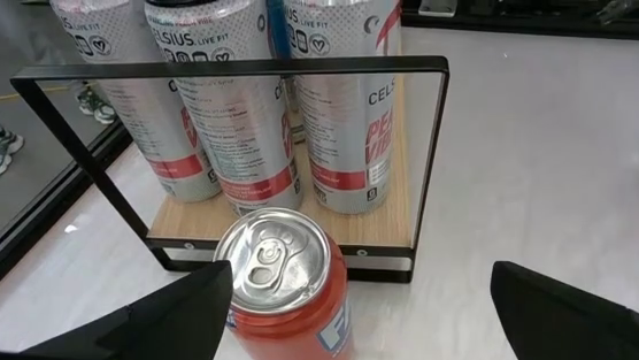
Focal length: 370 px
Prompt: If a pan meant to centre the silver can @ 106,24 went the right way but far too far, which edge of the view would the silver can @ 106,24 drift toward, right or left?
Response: right

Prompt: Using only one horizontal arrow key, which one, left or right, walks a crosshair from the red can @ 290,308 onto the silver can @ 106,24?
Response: left

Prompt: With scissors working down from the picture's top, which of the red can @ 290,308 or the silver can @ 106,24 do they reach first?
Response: the silver can

